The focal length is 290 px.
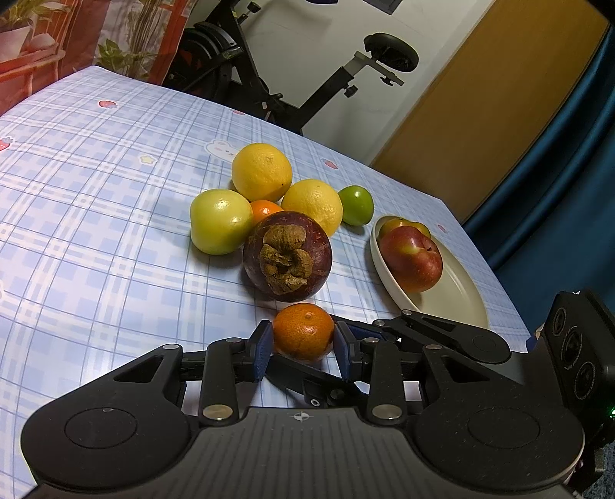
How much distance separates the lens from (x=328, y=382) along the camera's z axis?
12.1 cm

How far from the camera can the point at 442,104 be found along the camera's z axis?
575mm

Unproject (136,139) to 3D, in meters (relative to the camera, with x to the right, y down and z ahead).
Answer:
(-0.174, -0.124, 0.245)

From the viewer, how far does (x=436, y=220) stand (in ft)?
1.78

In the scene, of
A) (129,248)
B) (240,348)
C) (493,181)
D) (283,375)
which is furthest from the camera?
(493,181)

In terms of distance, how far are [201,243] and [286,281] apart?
63mm

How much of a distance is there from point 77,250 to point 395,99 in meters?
1.31

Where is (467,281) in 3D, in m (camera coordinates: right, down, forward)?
(0.234, 0.033, 0.360)

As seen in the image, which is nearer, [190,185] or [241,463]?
[241,463]

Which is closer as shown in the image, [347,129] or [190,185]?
[190,185]

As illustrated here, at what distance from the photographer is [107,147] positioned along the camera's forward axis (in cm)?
21.6

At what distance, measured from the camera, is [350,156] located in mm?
1302

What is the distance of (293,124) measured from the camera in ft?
3.33

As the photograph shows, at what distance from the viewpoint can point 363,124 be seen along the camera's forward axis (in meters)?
1.20

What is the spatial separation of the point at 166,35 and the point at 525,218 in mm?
1271

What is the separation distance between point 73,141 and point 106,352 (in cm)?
21.7

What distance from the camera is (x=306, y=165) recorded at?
39.5 centimetres

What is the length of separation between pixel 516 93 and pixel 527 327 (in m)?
0.58

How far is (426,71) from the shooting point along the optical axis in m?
0.97

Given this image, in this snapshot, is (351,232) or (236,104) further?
(236,104)

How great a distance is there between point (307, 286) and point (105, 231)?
0.14 meters

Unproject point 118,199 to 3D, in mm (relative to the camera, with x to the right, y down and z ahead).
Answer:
(-143, -46, 188)

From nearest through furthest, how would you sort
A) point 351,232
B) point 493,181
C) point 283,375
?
1. point 283,375
2. point 351,232
3. point 493,181
